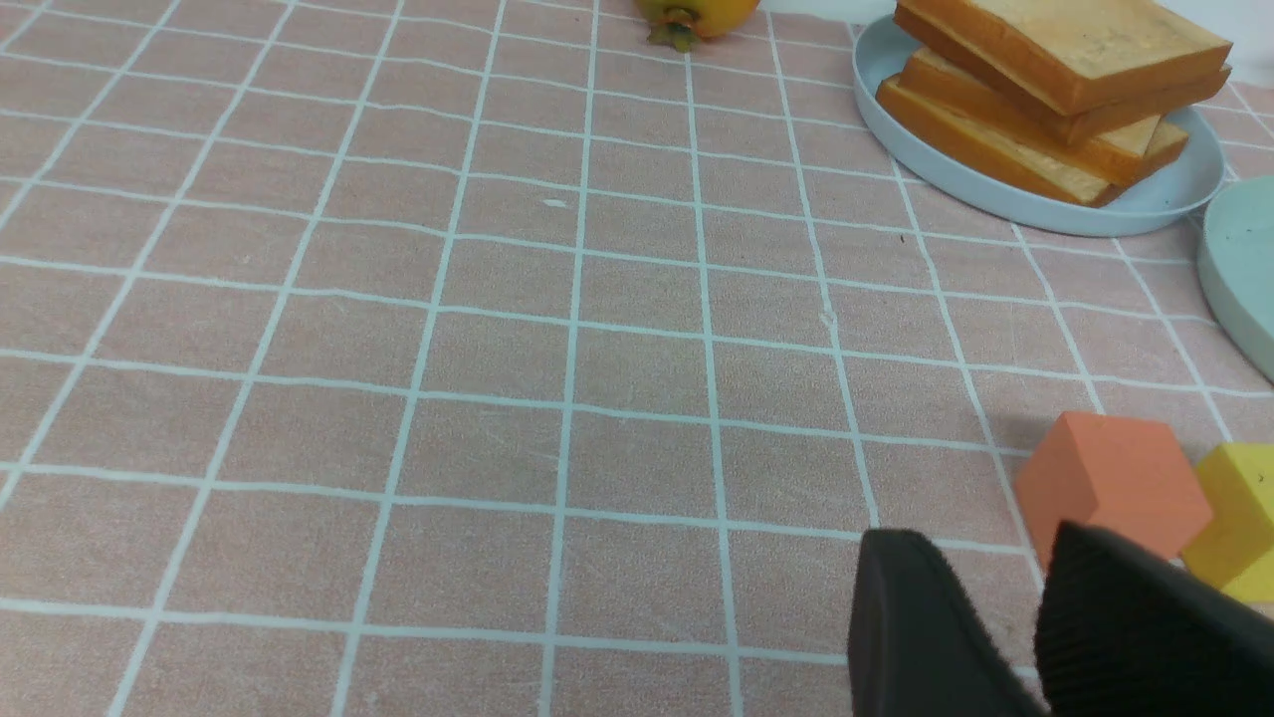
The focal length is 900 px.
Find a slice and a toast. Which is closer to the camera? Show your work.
Slice: pixel (970, 142), depth ≈ 40.3 cm
Toast: pixel (1090, 53), depth ≈ 36.6 cm
Comparison: 36.6 < 40.3
Closer to the camera: toast
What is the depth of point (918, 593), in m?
0.098
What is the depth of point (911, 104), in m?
0.412
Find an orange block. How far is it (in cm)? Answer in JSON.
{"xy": [1108, 474], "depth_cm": 24.6}
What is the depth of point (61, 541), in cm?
21.1
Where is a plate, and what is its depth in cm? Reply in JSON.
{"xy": [1182, 185], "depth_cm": 42.7}
